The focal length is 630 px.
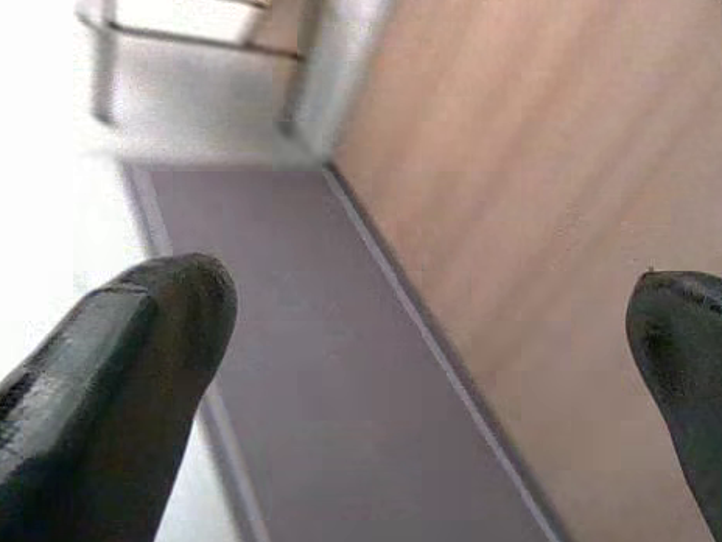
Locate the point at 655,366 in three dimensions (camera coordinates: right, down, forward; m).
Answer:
(0.044, 0.014, 0.094)

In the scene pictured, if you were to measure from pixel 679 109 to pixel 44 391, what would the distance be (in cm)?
94.2

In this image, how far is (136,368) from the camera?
7.0 cm

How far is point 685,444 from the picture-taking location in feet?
0.288

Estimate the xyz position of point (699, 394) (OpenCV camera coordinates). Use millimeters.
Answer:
(45, 16, 83)

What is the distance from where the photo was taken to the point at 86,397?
6.3cm

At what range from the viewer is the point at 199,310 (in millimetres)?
91

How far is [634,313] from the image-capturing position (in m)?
0.100

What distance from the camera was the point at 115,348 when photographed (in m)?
0.067

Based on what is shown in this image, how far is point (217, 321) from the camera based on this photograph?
102 mm

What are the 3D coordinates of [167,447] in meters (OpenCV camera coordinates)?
(-0.024, 0.022, 0.081)

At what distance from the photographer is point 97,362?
66 millimetres

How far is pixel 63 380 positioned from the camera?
0.064m
